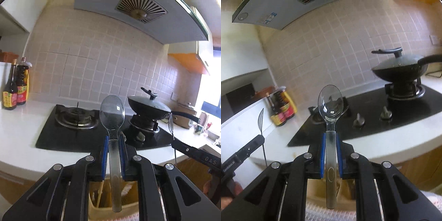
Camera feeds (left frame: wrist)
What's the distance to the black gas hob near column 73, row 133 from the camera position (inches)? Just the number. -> 15
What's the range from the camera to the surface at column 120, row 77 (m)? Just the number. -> 0.80
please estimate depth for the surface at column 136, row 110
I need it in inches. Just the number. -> 23
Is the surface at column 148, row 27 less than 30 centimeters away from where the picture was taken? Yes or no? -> no
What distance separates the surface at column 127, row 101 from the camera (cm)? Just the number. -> 88
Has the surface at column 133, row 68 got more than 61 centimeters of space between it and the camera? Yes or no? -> yes
